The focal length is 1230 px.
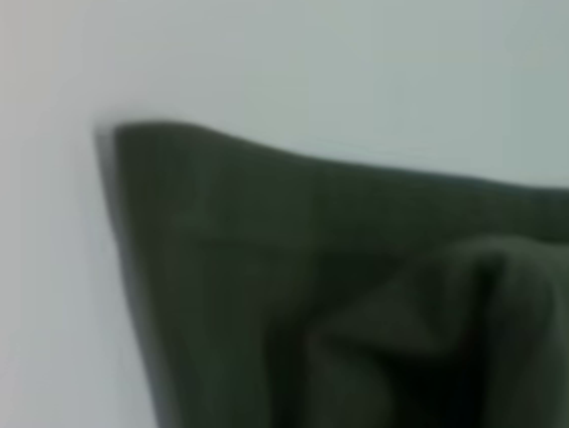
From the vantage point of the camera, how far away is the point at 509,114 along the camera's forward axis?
10.75 inches

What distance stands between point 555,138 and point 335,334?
0.316ft

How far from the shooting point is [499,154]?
26.6cm

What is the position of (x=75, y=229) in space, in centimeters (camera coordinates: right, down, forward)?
(-3.4, 0.3, 20.3)

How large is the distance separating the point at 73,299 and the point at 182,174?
32 millimetres

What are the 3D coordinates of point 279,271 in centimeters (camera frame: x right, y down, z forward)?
(-0.1, 1.0, 21.9)

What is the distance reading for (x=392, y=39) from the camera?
261mm

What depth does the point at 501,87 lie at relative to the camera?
0.900ft

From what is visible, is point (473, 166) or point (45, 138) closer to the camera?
point (45, 138)

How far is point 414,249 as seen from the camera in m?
0.24

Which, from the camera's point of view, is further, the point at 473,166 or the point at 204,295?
the point at 473,166

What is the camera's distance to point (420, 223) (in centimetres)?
24.4

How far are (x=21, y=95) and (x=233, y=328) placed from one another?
0.05m

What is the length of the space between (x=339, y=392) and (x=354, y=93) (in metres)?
0.07

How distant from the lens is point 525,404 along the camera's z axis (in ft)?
0.64

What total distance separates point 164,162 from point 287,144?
2.9cm

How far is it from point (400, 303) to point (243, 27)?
0.07 m

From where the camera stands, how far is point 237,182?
222mm

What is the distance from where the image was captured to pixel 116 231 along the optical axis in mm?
207

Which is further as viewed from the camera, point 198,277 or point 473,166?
point 473,166

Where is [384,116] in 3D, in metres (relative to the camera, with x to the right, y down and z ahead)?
(0.020, -0.020, 0.251)
